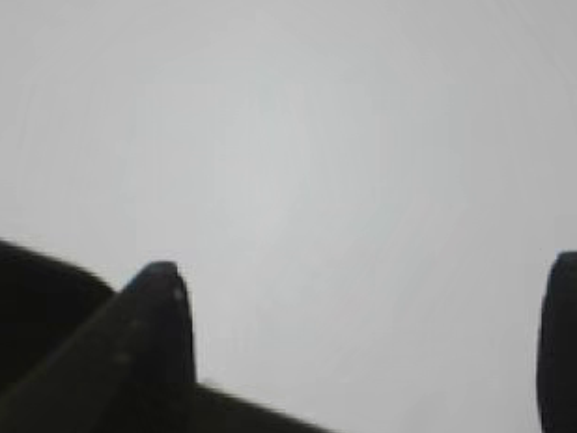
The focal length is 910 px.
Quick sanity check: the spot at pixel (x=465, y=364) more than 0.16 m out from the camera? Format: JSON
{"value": true}
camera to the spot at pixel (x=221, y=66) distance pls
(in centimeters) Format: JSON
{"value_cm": 37.5}
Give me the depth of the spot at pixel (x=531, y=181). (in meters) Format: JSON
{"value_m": 0.344}
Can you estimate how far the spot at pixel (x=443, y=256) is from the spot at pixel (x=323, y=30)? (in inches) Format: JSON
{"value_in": 4.2}
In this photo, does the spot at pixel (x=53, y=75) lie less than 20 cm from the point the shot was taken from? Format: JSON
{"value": false}
